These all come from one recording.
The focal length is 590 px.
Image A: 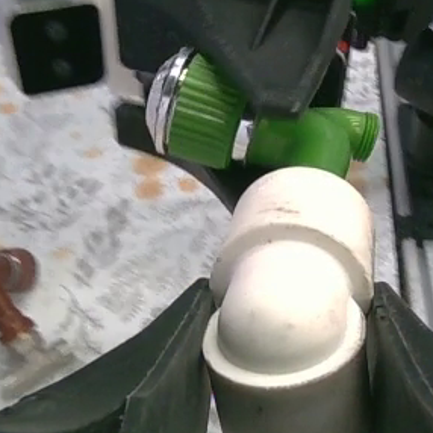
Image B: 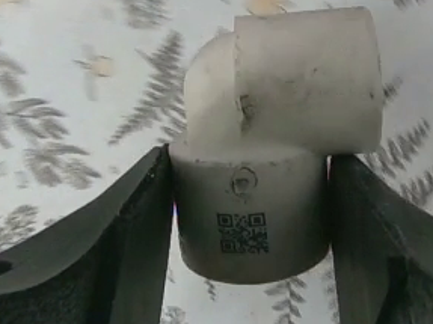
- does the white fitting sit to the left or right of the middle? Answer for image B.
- Right.
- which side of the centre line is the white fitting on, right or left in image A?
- Right.
